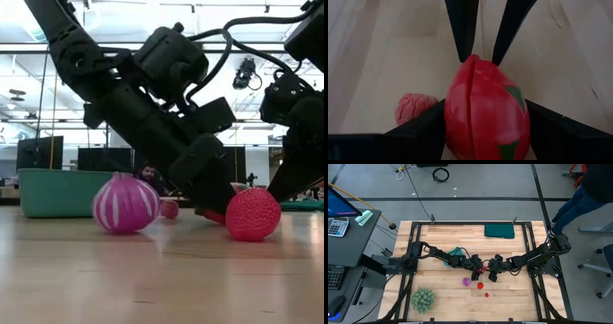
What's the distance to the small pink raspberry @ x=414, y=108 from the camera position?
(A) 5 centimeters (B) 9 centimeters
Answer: (B)
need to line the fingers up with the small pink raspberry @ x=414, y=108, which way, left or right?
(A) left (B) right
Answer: (A)
